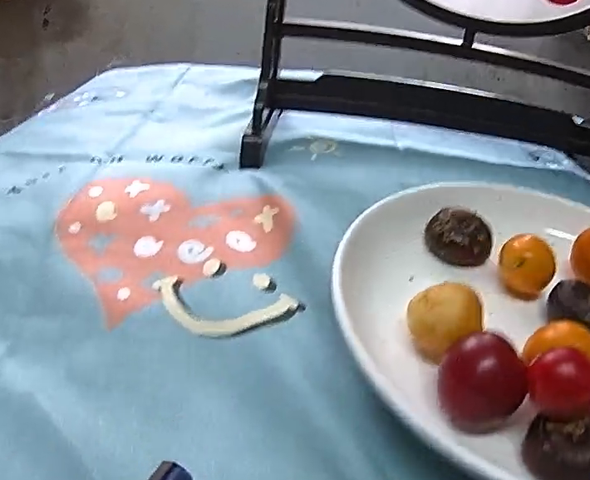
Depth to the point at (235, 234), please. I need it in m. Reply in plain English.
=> Measured from the camera, the point at (235, 234) is 0.319 meters away.
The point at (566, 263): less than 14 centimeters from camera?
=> no
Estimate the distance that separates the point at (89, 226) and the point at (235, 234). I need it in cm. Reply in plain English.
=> In the real scene, the point at (89, 226) and the point at (235, 234) are separated by 9.5 centimeters, point to point.
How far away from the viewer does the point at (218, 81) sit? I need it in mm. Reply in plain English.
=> The point at (218, 81) has a depth from the camera of 595 millimeters.
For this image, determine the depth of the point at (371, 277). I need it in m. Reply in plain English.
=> In this image, the depth of the point at (371, 277) is roughly 0.270 meters.
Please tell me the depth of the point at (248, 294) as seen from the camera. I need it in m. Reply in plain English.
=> Looking through the camera, the point at (248, 294) is about 0.272 meters away.
